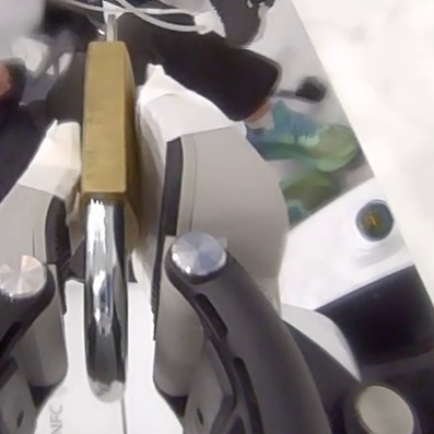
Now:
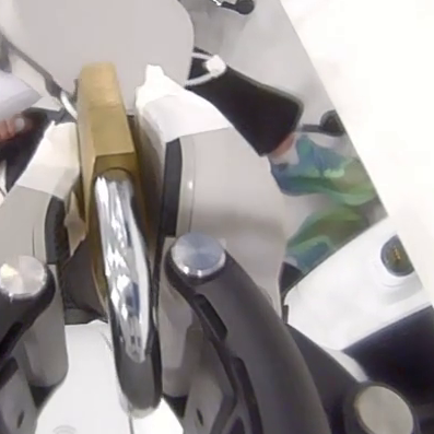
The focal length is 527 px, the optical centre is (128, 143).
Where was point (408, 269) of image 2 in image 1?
[384, 233]
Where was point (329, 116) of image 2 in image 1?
[307, 82]
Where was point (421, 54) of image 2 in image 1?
[417, 21]
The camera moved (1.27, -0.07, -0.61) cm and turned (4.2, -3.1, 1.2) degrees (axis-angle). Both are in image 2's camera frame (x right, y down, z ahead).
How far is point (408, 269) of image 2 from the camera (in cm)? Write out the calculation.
In image 1: (384, 233)
Lens distortion: too large to triangulate
Depth ≈ 58.4 cm
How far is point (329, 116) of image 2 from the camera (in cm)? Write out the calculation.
In image 1: (307, 82)
Lens distortion: small
Without the rotation = (307, 82) rotated by (-4.2, 3.1, -1.2) degrees = (337, 116)
Disparity in x = 337 - 329 = 8 px, too small to triangulate
Depth ≈ 124.7 cm
